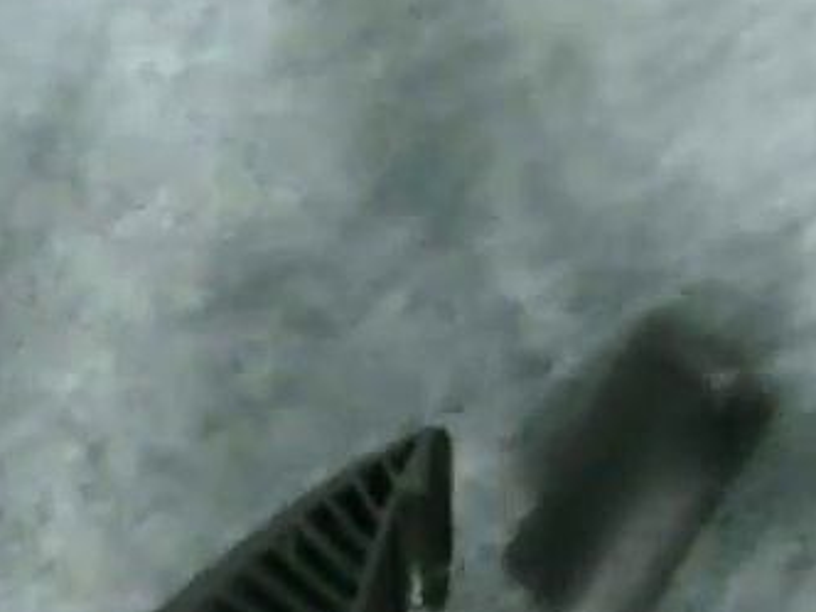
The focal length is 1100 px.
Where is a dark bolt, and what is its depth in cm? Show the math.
Position in the image: (632, 448)
Edges: (559, 437), (702, 528)
Size in the image = √((702 - 559)² + (528 - 437)²) = 169 px
Actual size ≈ 1.9 cm
Depth = focal length × actual size / size in the image = 1100 × 1.9 / 169 = 12.4 cm
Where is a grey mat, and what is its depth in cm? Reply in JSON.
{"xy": [89, 35], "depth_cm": 17.6}
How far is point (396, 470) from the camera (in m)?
0.114
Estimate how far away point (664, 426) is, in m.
0.120
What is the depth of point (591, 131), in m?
0.143
